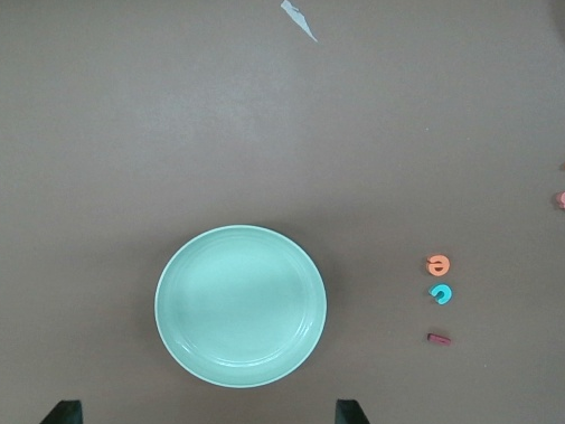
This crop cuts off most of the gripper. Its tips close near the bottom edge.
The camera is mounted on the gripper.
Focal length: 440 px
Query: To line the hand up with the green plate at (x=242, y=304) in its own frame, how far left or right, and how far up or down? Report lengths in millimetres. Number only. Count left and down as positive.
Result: (-16, 39)
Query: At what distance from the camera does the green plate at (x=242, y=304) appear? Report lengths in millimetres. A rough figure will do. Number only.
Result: 521
